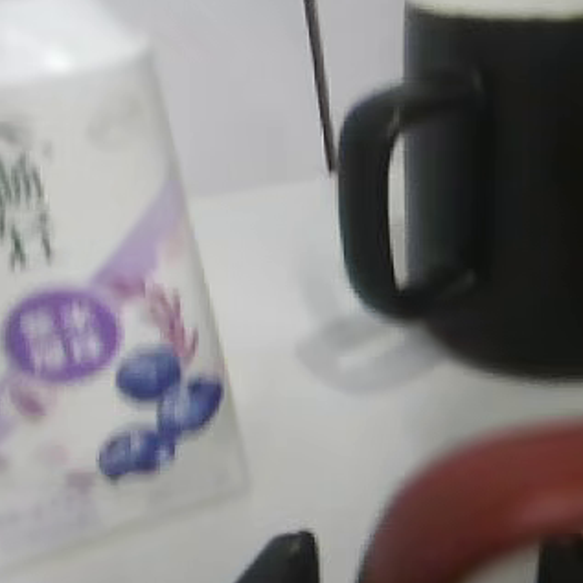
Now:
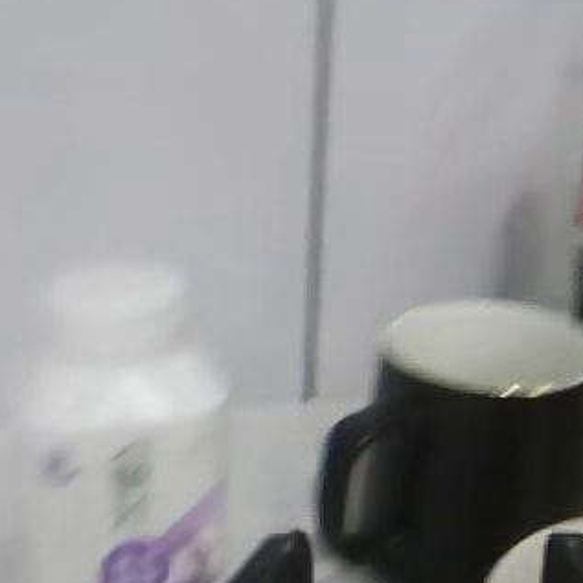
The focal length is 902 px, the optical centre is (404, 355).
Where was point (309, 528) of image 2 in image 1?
[348, 303]
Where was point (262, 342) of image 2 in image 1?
[264, 102]
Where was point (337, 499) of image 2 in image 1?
[367, 218]
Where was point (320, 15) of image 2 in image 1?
out of view
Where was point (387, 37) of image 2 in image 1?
out of view
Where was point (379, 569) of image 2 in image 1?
[449, 332]
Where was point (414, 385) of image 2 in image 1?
[461, 29]
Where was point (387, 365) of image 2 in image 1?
[416, 17]
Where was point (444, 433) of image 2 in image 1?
[516, 95]
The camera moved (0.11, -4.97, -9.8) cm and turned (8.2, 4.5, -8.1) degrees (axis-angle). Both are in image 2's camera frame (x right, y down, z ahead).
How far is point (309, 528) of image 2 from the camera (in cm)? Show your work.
In image 1: (348, 303)
Lens distortion: small
Corrected for the turn = (348, 303) rotated by (-8.2, -4.5, 8.1) degrees = (275, 420)
Parallax in y = 420 - 528 = -108 px
Pixels from centre = 420 - 355 = 65 px
Depth = (focal length * move down - pixels from centre * move ahead) / parallax = (902 * (-4.97) - 65 * (-9.8)) / (-108) = (-4482.94 - (-637)) / (-108) = -3845.94 / (-108) = 35.6 cm
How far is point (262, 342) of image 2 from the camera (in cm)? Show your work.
In image 1: (264, 102)
Lens distortion: small
Corrected for the turn = (264, 102) rotated by (-8.2, -4.5, 8.1) degrees = (224, 212)
Parallax in y = 212 - 342 = -130 px
Pixels from centre = 212 - 355 = -143 px
Depth = (focal length * move down - pixels from centre * move ahead) / parallax = (902 * (-4.97) - (-143) * (-9.8)) / (-130) = (-4482.94 - 1401.4) / (-130) = -5884.34 / (-130) = 45.3 cm
